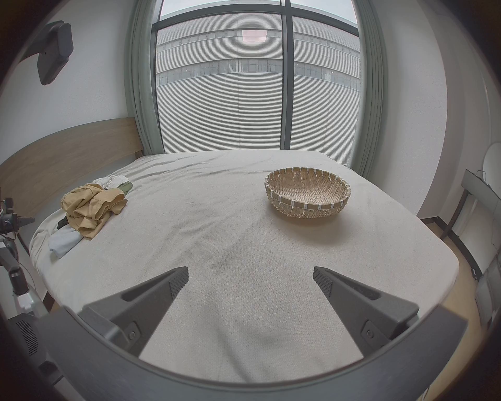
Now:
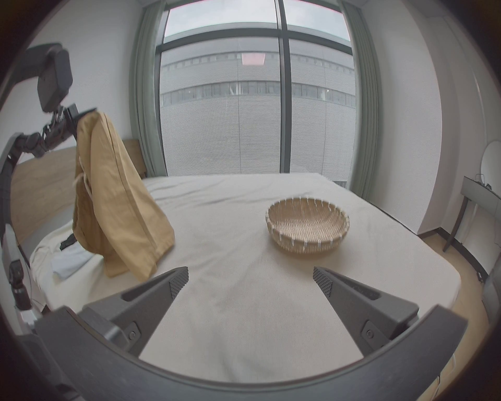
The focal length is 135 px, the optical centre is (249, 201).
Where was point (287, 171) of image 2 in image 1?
[288, 148]
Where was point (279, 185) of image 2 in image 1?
[279, 159]
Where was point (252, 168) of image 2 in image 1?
[251, 146]
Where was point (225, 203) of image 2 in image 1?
[223, 176]
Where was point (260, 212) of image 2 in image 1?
[260, 181]
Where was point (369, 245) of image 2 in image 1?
[369, 217]
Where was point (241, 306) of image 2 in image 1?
[238, 268]
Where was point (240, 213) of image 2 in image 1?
[238, 183]
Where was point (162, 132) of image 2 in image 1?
[160, 111]
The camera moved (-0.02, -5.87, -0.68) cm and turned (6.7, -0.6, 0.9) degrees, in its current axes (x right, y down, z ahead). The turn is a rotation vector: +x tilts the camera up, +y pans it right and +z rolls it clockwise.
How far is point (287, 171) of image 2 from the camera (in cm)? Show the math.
Match in image 1: (288, 148)
Lens distortion: small
Corrected for the turn = (288, 148) rotated by (-6.7, 0.6, -0.9) degrees = (287, 165)
Disparity in y = 165 - 171 = -6 px, too small to triangulate
Depth by eye ≈ 139.3 cm
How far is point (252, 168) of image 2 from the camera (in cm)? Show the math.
Match in image 1: (251, 146)
Lens distortion: small
Corrected for the turn = (251, 146) rotated by (-6.7, 0.6, -0.9) degrees = (252, 164)
Disparity in y = 164 - 168 = -4 px, too small to triangulate
Depth by eye ≈ 151.0 cm
